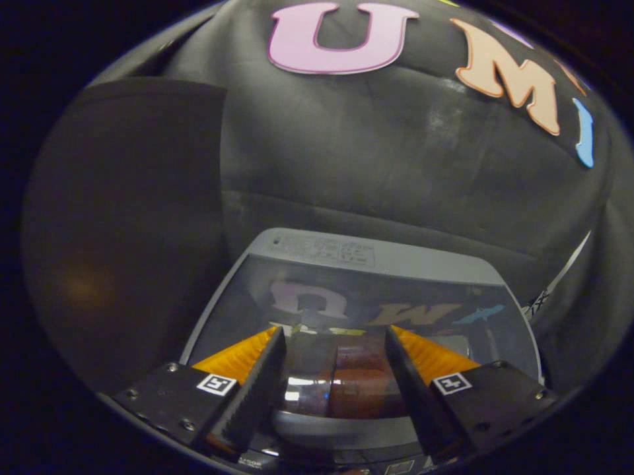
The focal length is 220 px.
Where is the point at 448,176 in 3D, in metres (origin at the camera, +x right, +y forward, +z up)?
(0.184, 0.259, 0.104)

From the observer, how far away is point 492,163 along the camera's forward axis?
0.23 m

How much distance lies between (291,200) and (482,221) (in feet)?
1.03

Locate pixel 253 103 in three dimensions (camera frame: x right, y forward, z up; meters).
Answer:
(-0.100, 0.248, 0.224)

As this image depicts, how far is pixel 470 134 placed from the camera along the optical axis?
213mm

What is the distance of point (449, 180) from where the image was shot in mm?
262

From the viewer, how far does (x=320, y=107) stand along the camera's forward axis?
9.54 inches

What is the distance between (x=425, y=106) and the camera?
21.0cm

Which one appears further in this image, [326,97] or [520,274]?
[520,274]

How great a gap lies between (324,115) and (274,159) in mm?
100

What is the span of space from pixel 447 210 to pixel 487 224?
90 mm

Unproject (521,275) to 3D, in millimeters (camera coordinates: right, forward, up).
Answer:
(454, 315, -93)

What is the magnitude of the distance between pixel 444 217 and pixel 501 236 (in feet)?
0.45

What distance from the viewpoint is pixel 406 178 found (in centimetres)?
27.5

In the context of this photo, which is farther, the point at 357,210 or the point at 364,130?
the point at 357,210

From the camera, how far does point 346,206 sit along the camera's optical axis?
314 mm

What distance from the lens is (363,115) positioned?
0.780 ft

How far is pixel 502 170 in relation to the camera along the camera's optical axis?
0.23 meters

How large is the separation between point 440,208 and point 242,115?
341 mm

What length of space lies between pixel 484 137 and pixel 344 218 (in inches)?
10.35
